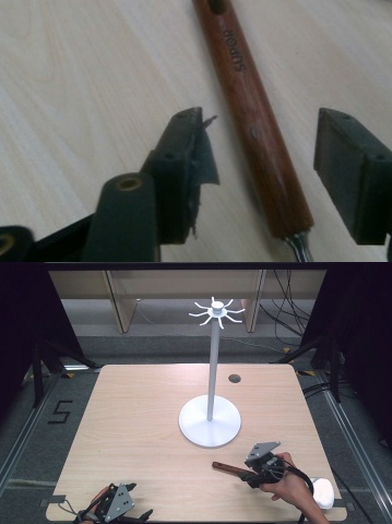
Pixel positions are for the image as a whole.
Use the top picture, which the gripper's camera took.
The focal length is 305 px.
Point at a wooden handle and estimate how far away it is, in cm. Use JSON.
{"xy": [247, 93], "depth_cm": 13.0}
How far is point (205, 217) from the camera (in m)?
0.130
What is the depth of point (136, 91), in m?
0.146
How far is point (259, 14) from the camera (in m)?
0.158
